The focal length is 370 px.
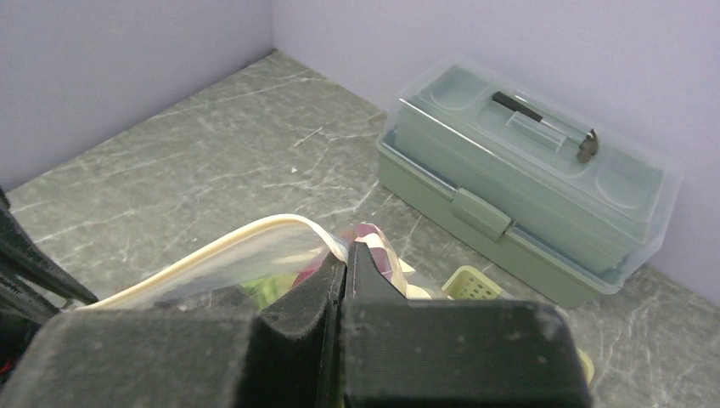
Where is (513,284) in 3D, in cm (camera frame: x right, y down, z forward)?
(24.8, 13.9, 62.1)

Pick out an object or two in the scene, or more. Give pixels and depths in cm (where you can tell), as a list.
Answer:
- lidded grey-green box [526,178]: 50.8 cm
- zipper [195,258]

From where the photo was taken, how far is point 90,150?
2.314 ft

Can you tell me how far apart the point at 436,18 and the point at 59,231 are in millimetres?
734

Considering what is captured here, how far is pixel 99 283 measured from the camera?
0.555m

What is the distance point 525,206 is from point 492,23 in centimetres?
30.5

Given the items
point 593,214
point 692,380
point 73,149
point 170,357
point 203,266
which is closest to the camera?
point 170,357

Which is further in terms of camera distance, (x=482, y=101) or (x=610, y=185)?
(x=482, y=101)

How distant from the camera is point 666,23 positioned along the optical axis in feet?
1.524

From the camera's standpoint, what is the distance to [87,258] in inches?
22.64

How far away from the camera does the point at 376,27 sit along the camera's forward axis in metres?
0.742

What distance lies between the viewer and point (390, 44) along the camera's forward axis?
0.744 meters

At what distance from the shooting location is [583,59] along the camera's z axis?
0.545 metres

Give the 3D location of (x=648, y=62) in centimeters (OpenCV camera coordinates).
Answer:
(38.6, -19.1, 49.9)

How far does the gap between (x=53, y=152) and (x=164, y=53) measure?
28.1cm

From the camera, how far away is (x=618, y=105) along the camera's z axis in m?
0.552

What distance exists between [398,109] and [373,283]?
20.68 inches

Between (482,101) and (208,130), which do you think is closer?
(482,101)
